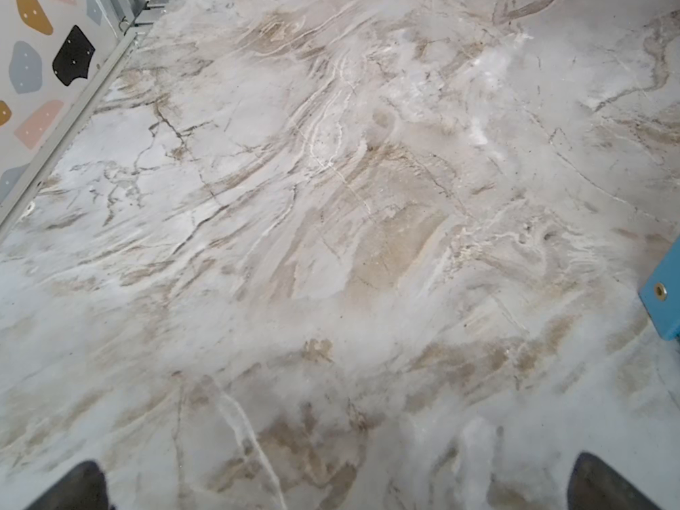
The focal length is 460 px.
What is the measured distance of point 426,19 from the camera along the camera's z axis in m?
0.328

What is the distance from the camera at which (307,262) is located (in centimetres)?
21.7

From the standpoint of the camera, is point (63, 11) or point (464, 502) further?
point (63, 11)

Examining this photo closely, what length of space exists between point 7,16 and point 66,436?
31.2 cm

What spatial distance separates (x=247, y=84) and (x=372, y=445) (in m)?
0.235

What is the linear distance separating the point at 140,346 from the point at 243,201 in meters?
0.085

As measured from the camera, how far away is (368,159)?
251 mm

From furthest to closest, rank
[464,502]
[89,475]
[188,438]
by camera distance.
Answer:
[188,438]
[464,502]
[89,475]

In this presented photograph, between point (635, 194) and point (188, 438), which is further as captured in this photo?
point (635, 194)

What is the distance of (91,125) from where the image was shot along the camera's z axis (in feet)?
0.982

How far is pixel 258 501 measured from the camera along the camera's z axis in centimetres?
16.5

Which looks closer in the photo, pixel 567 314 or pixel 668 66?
pixel 567 314

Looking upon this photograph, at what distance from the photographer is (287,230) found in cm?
22.9

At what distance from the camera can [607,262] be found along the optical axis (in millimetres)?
198

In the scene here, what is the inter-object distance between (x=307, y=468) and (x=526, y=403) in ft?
0.269

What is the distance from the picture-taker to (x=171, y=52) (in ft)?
1.126

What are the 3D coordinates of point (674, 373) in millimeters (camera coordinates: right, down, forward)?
(121, 40, 169)

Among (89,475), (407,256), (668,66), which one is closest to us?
(89,475)

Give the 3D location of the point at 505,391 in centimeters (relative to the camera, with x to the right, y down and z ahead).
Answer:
(6.1, 4.7, 17.3)

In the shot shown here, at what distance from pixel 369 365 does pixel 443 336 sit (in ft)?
0.105

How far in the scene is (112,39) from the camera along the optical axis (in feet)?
1.416

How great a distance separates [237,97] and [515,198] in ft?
0.615

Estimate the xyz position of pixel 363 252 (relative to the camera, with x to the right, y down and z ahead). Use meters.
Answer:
(0.011, -0.001, 0.216)
